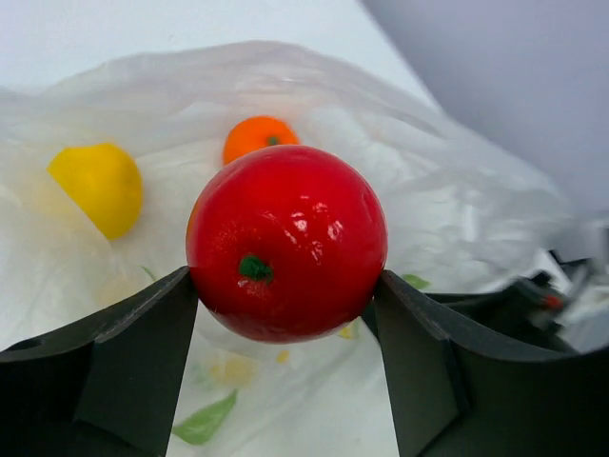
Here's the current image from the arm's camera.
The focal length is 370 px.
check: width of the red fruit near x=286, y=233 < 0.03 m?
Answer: nope
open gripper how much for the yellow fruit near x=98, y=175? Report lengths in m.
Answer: Around 0.074 m, I'd say.
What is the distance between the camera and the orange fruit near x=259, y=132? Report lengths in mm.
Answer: 341 mm or so.
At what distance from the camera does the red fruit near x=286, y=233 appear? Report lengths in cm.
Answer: About 11.2 cm.
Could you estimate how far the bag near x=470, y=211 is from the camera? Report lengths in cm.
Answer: 48.7 cm from the camera.
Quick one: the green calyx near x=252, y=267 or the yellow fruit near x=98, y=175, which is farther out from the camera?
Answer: Probably the yellow fruit.
